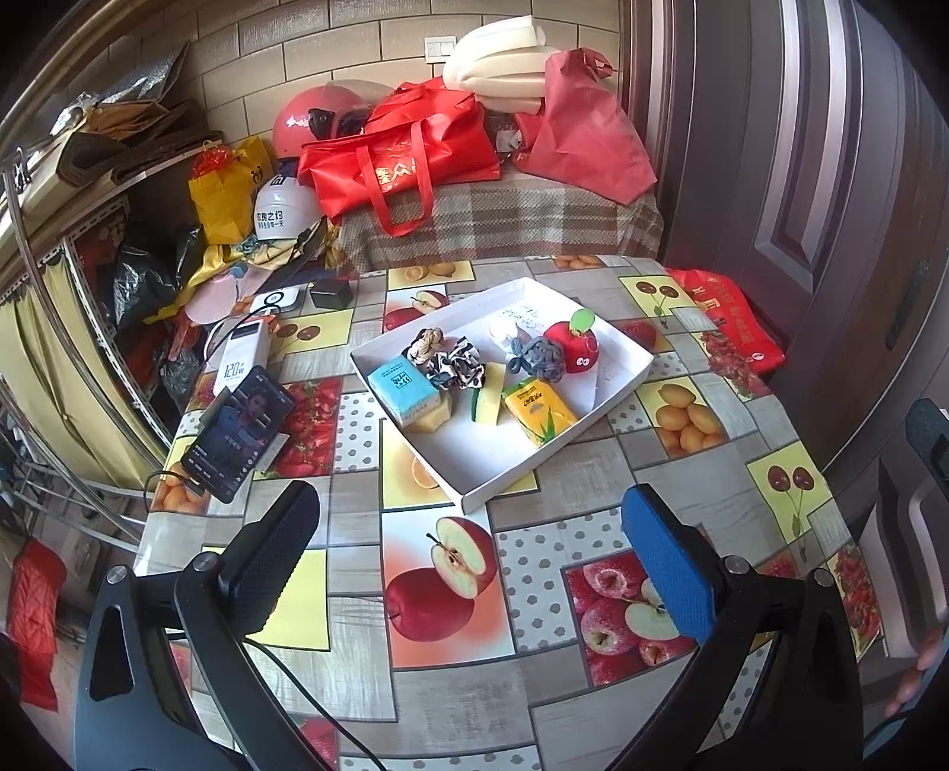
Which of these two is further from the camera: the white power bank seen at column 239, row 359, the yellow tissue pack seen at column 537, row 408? the white power bank
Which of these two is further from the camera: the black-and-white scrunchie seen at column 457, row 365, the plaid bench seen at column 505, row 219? the plaid bench
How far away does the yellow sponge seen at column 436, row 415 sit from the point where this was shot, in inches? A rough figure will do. 15 in
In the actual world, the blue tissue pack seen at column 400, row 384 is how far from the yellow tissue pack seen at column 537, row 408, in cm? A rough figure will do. 15 cm
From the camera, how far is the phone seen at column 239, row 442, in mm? 358 mm
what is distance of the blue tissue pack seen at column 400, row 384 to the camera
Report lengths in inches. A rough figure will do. 15 in
